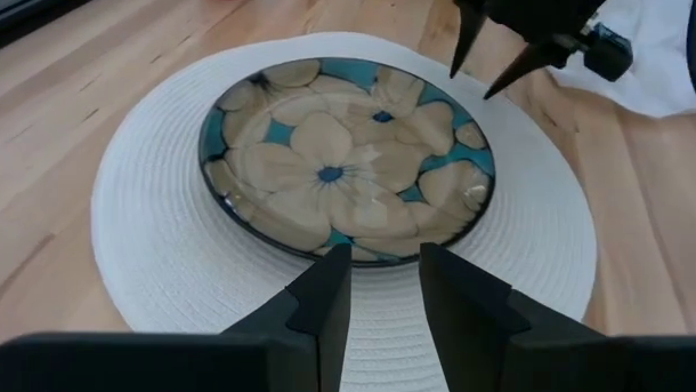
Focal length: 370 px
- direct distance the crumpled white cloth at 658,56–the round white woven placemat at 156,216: 536 millimetres
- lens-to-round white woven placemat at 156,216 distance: 240 millimetres
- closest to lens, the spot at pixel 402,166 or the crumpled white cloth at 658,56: the spot at pixel 402,166
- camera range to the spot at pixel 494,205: 275 millimetres
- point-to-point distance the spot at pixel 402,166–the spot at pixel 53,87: 300 millimetres
